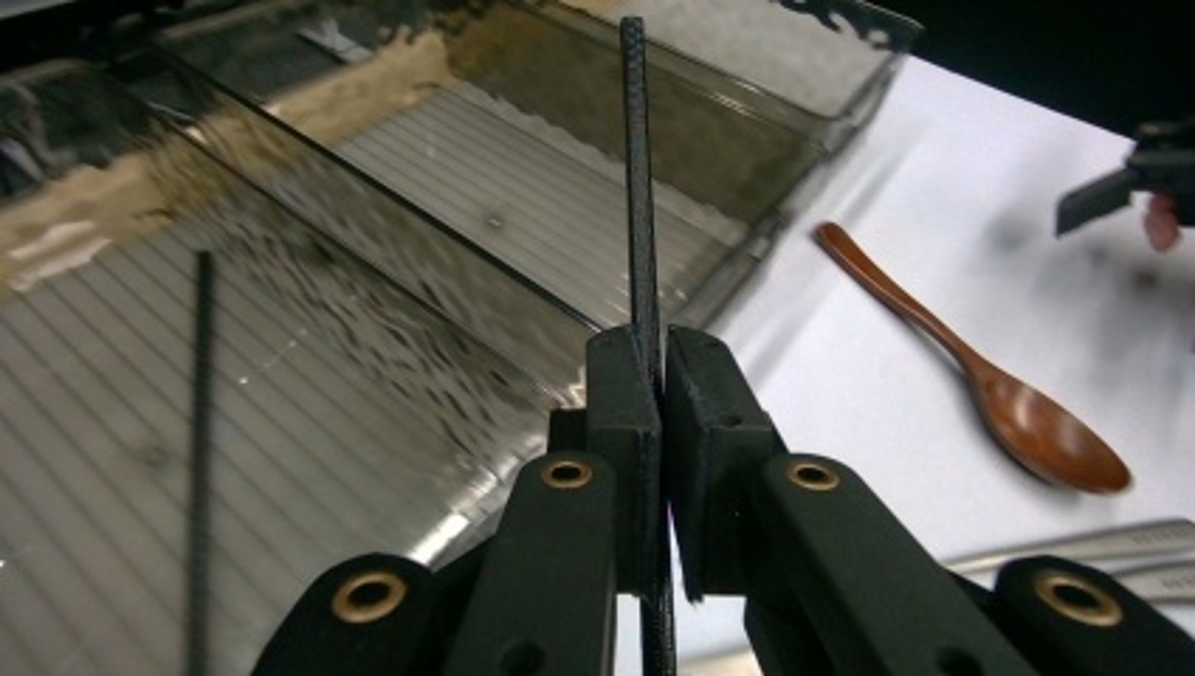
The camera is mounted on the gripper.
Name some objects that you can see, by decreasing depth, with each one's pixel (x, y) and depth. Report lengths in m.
brown wooden spoon: [1052, 443]; 0.251 m
clear plastic tray: [353, 415]; 0.240 m
silver metal utensil: [1162, 536]; 0.240 m

